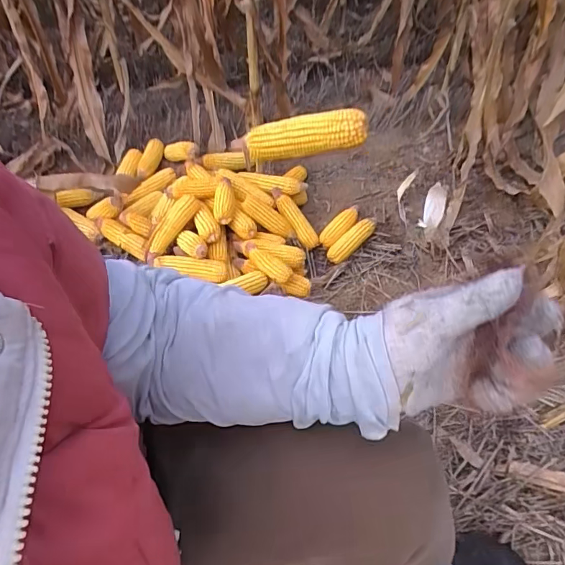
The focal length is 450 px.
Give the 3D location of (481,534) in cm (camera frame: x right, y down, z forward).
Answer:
(33.6, 42.5, 75.8)

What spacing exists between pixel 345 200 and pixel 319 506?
1.02m

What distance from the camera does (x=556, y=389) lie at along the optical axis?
3.087 ft

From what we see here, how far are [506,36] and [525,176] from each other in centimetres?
40.7

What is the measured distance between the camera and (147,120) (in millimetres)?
1666

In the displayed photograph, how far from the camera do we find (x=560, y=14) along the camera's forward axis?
4.515 ft

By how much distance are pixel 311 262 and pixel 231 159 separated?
379 mm

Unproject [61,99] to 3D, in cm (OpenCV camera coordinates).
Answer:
(-77.0, -63.7, 156.7)

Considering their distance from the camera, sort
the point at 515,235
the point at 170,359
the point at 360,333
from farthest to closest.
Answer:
the point at 515,235 > the point at 170,359 > the point at 360,333

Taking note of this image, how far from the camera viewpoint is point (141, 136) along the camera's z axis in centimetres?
154.1

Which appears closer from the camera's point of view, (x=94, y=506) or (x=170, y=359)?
(x=94, y=506)

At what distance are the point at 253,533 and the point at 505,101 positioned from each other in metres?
1.27

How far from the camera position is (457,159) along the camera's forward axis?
1.36m

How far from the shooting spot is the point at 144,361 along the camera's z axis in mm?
359

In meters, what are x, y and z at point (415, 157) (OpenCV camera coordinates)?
(0.425, -0.399, 1.432)

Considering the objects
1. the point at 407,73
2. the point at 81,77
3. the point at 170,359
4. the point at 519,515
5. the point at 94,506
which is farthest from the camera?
the point at 407,73

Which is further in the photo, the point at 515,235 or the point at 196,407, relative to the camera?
the point at 515,235

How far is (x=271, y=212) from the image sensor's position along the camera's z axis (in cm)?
118.0

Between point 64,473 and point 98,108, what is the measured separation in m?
1.51

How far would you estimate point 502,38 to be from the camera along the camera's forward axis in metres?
1.14

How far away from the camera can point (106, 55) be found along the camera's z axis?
6.440 ft

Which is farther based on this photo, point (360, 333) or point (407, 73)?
point (407, 73)

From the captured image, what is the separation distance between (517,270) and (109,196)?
43.14 inches
